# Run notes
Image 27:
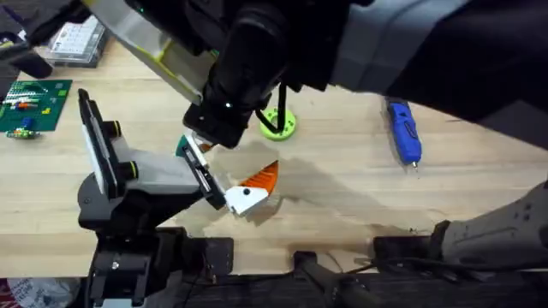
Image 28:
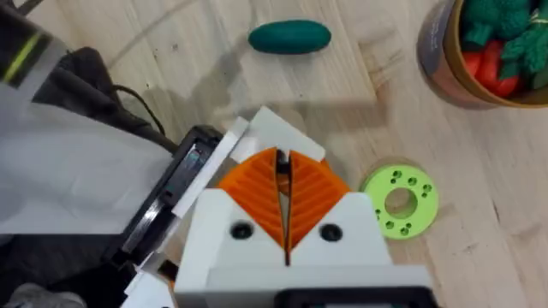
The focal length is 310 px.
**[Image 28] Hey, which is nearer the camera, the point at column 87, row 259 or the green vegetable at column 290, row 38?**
green vegetable at column 290, row 38

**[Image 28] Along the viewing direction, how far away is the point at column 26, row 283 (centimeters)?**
141

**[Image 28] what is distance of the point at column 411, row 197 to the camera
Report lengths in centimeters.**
37

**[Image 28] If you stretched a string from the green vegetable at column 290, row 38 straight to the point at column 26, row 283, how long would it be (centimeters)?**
172

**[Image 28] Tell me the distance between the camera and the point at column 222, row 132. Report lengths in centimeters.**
38

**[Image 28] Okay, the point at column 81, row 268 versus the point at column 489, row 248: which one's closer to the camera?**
point at column 489, row 248

